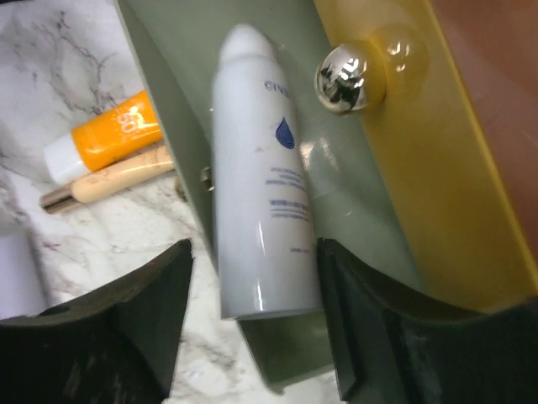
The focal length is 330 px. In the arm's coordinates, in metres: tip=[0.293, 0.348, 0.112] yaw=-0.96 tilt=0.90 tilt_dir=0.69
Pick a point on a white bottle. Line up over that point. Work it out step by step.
White bottle: at (265, 178)
Spot straight below the gripper: (258, 247)
Gap right in the picture: about 0.004 m
Gap up in the picture: about 0.030 m
Picture right, in the arm's axes = (cos(yaw), sin(yaw)) = (cos(-0.96), sin(-0.96)) = (0.574, -0.819)
Picture up, in the arm's axes = (-sin(yaw), cos(yaw)) = (0.819, 0.574)
Move = gap right * picture right + gap up * picture up = 0.004 * (0.574, -0.819) + 0.030 * (0.819, 0.574) = (0.027, 0.014) m
Goal = tip + move = (0.293, 0.348) + (0.027, 0.014) = (0.320, 0.362) m
Distance to move = sqrt(0.027^2 + 0.014^2) = 0.030 m
Already lined up (within 0.02 m)? 0.030 >= 0.02, so no
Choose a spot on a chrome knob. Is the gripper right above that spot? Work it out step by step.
Chrome knob: at (349, 77)
Spot straight below the gripper: (258, 247)
Gap right in the picture: about 0.035 m
Gap up in the picture: about 0.054 m
Picture right, in the arm's axes = (cos(yaw), sin(yaw)) = (cos(-0.96), sin(-0.96)) = (0.574, -0.819)
Picture up, in the arm's axes = (-sin(yaw), cos(yaw)) = (0.819, 0.574)
Move = gap right * picture right + gap up * picture up = 0.035 * (0.574, -0.819) + 0.054 * (0.819, 0.574) = (0.064, 0.002) m
Goal = tip + move = (0.293, 0.348) + (0.064, 0.002) = (0.357, 0.350) m
Distance to move = sqrt(0.064^2 + 0.002^2) = 0.064 m
Lined up (within 0.02 m)? 0.064 >= 0.02, so no
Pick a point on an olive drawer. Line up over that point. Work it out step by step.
Olive drawer: at (167, 50)
Spot straight below the gripper: (258, 247)
Gap right in the picture: about -0.054 m
Gap up in the picture: about 0.107 m
Picture right, in the arm's axes = (cos(yaw), sin(yaw)) = (cos(-0.96), sin(-0.96)) = (0.574, -0.819)
Picture up, in the arm's axes = (-sin(yaw), cos(yaw)) = (0.819, 0.574)
Move = gap right * picture right + gap up * picture up = -0.054 * (0.574, -0.819) + 0.107 * (0.819, 0.574) = (0.057, 0.106) m
Goal = tip + move = (0.293, 0.348) + (0.057, 0.106) = (0.350, 0.454) m
Distance to move = sqrt(0.057^2 + 0.106^2) = 0.120 m
Already lined up (within 0.02 m)? 0.120 >= 0.02, so no
